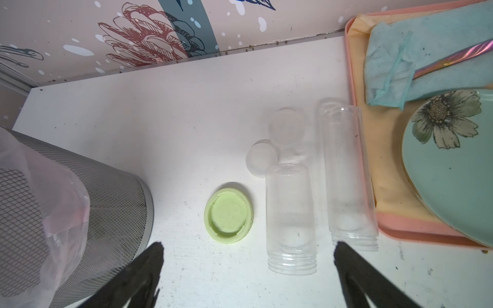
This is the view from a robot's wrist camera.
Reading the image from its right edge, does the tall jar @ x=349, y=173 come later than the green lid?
No
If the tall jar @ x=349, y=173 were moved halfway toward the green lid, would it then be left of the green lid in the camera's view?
No
